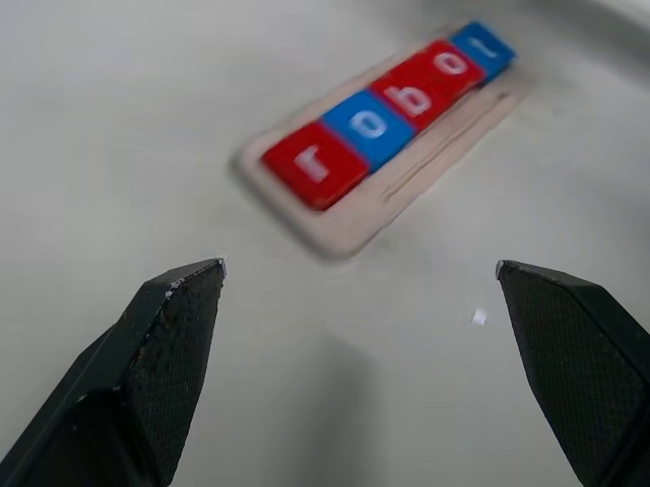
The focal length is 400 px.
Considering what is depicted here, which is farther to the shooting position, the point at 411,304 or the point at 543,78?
the point at 543,78

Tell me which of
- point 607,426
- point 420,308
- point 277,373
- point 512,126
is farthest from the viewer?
point 512,126

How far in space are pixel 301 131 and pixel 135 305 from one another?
109mm

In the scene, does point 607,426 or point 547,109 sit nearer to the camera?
point 607,426

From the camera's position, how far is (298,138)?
15.8 centimetres

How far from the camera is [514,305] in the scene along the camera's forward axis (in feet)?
0.309

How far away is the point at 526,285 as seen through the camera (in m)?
0.088

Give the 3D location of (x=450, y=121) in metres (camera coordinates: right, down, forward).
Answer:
(0.058, -0.057, 0.185)

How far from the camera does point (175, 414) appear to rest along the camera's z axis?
7.1cm

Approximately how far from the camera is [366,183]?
159 mm

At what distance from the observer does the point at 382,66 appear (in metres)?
0.189

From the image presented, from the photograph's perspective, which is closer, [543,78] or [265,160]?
[265,160]

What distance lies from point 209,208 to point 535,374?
0.108 metres

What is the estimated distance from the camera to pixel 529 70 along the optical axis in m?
0.218

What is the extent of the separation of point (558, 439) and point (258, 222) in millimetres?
104

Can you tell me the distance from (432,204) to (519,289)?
7.7cm

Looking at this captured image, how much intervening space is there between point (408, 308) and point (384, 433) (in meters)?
0.042

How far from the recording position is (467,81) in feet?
0.650

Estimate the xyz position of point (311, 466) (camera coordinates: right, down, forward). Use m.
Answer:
(-0.004, 0.058, 0.104)

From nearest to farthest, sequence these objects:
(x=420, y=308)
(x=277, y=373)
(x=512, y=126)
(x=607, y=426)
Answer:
1. (x=607, y=426)
2. (x=277, y=373)
3. (x=420, y=308)
4. (x=512, y=126)

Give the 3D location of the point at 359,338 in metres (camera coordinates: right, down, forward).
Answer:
(0.011, 0.030, 0.129)

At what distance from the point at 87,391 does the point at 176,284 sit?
0.024m

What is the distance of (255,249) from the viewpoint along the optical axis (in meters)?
0.135
